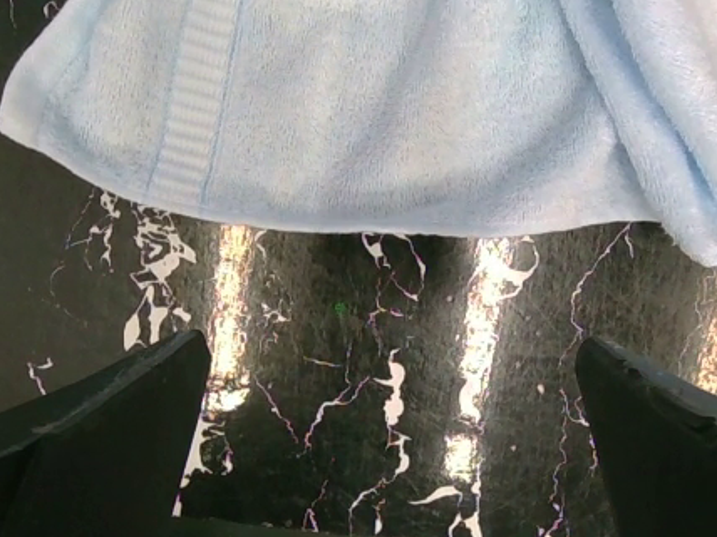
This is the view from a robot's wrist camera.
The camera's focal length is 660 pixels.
Can you estimate how far the surface at (402, 84) is from the surface at (434, 412)? About 140 mm
Could you estimate how far the surface at (402, 84) is from the camera? About 254 mm
Can you tell how far the surface at (74, 67) is from the camera? About 247 mm
Give me the direct distance from the surface at (295, 136) to the surface at (74, 67). About 84 mm
depth check: the surface at (295, 136) vs the surface at (662, 439), which is farther The surface at (295, 136)
